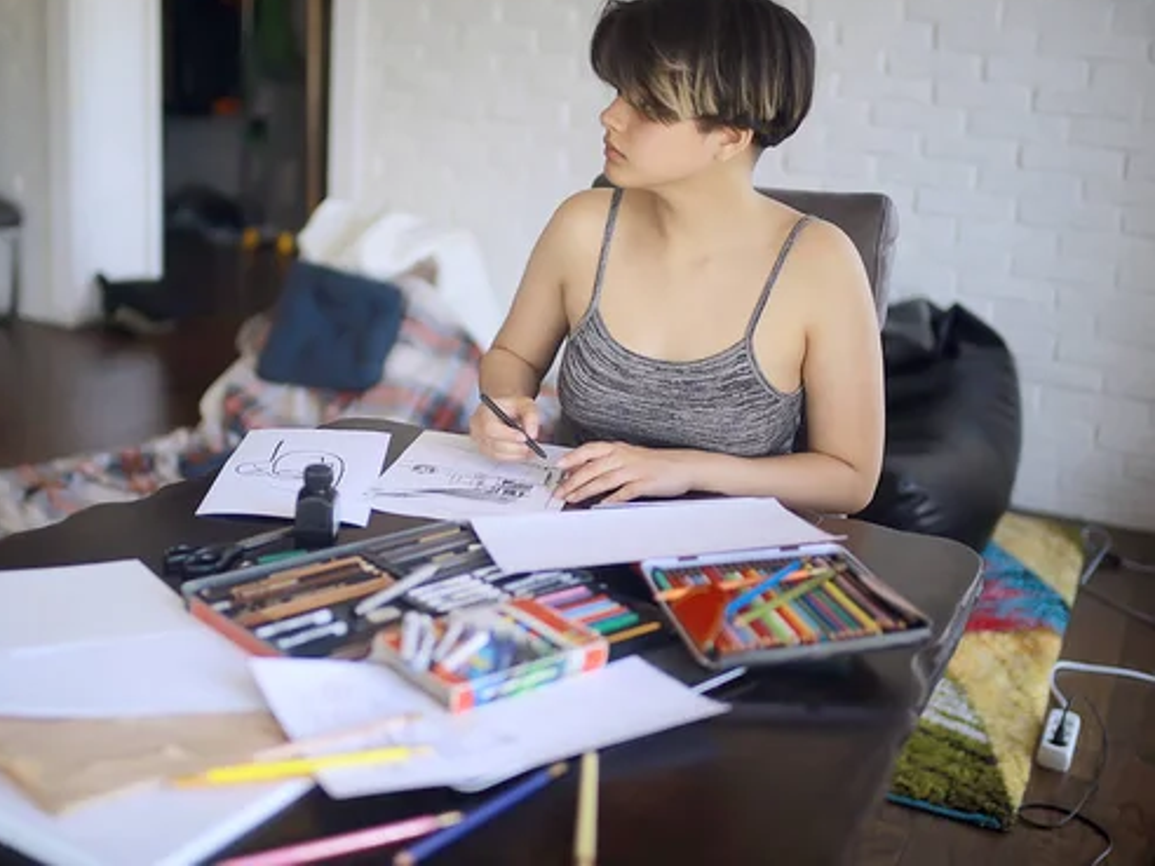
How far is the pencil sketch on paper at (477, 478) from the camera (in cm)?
149.9
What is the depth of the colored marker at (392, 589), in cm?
118.8
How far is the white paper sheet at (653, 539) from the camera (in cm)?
136.2
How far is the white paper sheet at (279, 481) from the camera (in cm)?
151.3
